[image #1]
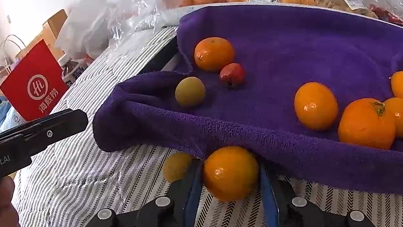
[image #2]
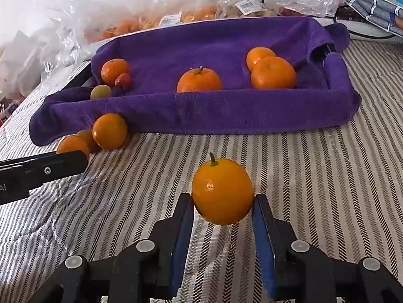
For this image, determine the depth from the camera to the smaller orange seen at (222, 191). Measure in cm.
10.6 cm
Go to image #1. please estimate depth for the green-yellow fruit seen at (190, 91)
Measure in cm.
16.2 cm
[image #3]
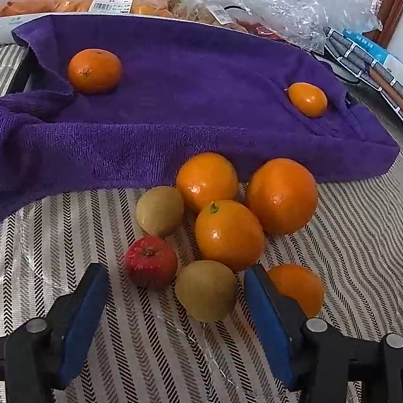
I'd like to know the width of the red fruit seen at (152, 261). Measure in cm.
2.3 cm
